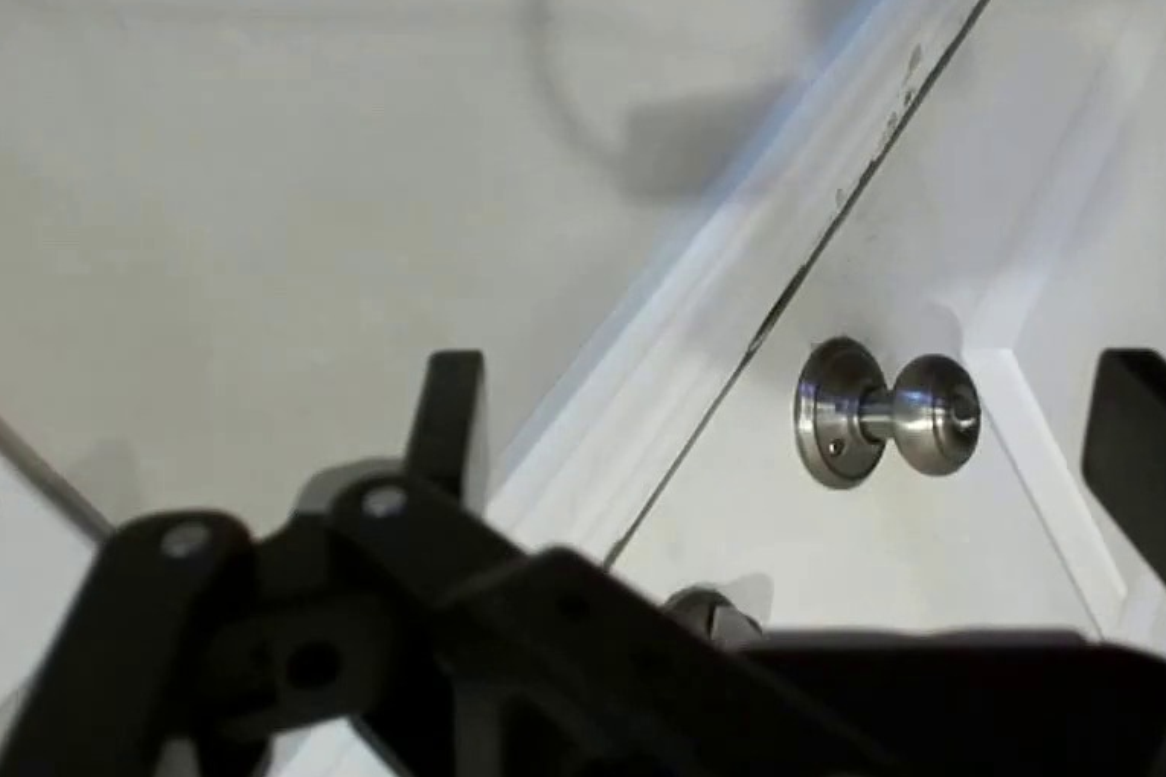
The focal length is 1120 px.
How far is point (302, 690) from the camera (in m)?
0.114
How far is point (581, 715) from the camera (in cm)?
8.2
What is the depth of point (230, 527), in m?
0.110
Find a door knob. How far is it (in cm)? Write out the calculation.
Location: (860, 410)
Endpoints: (794, 412), (980, 412)
Span in pixels = 980 - 794 = 186 px
True span ≈ 7.9 cm
Distance = focal length * true span / span in pixels = 1120 * 7.9 / 186 = 47.6 cm
